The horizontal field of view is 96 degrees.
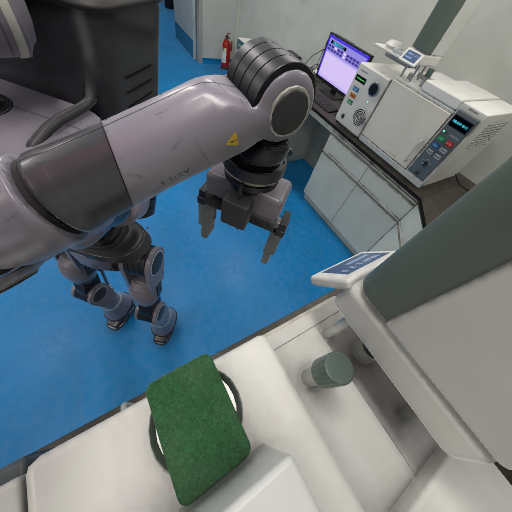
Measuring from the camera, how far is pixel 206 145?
0.570 feet

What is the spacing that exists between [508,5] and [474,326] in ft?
9.017

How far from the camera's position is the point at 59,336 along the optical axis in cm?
133.1

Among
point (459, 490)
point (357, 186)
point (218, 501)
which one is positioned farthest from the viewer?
point (357, 186)

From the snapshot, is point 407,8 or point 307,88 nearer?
point 307,88

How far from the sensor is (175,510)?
0.194m

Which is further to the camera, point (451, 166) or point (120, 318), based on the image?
point (451, 166)

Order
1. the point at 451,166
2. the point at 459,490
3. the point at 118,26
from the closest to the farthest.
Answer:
1. the point at 459,490
2. the point at 118,26
3. the point at 451,166

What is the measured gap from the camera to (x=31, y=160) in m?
0.150

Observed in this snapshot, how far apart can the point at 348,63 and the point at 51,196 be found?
8.468 ft

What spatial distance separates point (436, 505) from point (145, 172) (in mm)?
447

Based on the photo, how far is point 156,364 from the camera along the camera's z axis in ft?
4.431

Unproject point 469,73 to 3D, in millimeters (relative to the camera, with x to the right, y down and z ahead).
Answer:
(1706, -1459, 1817)

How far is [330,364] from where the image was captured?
255 mm

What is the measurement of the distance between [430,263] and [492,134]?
1947mm

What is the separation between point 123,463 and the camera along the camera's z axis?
0.668ft

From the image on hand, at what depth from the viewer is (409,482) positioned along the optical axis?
28.3cm

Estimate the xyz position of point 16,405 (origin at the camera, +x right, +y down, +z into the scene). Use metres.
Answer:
(-1.193, 0.745, 1.132)

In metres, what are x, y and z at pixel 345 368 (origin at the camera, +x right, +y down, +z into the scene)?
(0.101, 0.127, 0.256)

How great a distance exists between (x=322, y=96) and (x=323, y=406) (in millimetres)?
2471

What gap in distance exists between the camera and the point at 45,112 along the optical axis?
0.409 metres

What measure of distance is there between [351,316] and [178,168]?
25.2cm

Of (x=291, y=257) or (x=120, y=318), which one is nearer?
(x=120, y=318)
